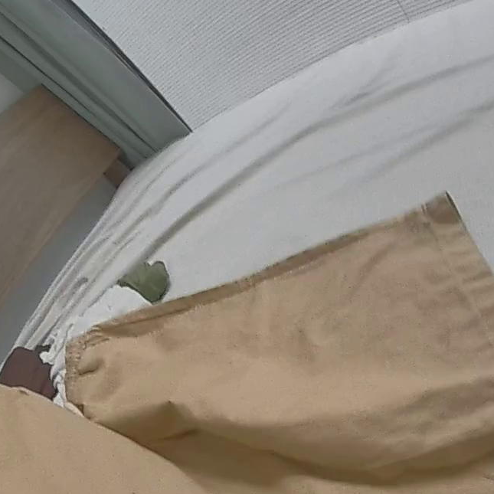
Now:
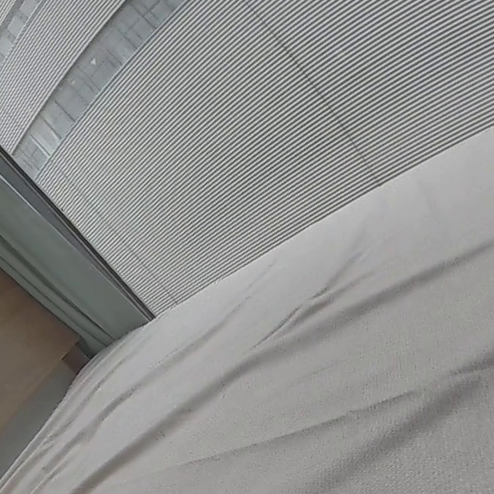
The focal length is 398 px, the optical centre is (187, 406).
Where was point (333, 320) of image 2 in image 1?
[373, 101]
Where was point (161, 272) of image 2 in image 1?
[203, 86]
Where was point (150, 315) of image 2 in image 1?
[190, 129]
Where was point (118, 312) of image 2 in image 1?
[161, 124]
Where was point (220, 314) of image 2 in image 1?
[271, 112]
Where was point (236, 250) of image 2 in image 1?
[277, 67]
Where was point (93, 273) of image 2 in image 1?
[138, 87]
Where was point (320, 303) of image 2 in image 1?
[362, 94]
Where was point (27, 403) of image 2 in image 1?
[76, 208]
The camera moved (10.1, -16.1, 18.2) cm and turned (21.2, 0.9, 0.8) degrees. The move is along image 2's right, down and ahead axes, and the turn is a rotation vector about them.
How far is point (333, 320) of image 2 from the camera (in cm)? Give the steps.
Match in image 1: (373, 101)
Lens distortion: too large to triangulate
Depth ≈ 43.2 cm
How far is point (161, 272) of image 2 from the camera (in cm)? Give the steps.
Match in image 1: (203, 86)
Lens distortion: too large to triangulate
Depth ≈ 118.6 cm
